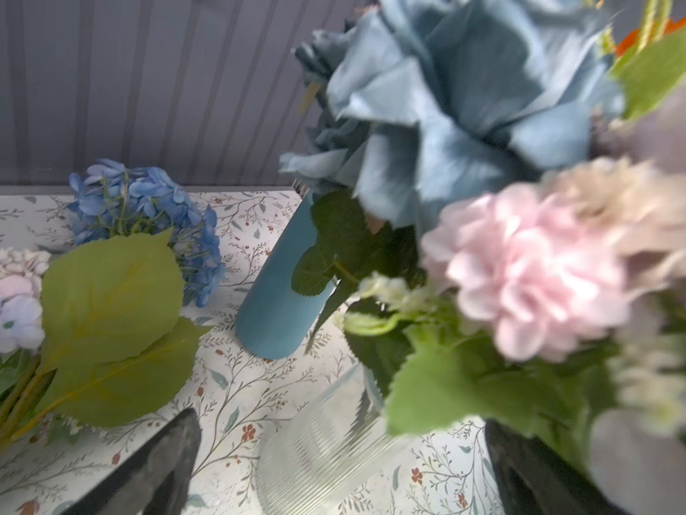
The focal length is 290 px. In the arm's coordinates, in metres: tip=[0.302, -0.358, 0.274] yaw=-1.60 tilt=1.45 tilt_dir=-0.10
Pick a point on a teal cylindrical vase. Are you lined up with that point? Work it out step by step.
Teal cylindrical vase: at (276, 313)
Spot straight below the gripper: below the image
Gap right in the image ≈ 0.011 m
Gap up in the image ≈ 0.198 m
Image right, in the arm's axes = (cos(yaw), sin(yaw)) = (cos(-1.60), sin(-1.60)) = (-0.029, -1.000)
Image up, in the arm's axes = (-sin(yaw), cos(yaw)) = (1.000, -0.029)
Move = gap right · image right + gap up · image up = 0.011 · (-0.029, -1.000) + 0.198 · (1.000, -0.029) = (0.198, -0.017) m
Goal = tip + move = (0.302, -0.358) + (0.198, -0.017) = (0.500, -0.375) m
Length of the move = √(0.198² + (-0.017)²) = 0.199 m
Lined up (within 0.02 m)? 0.199 ≥ 0.02, so no
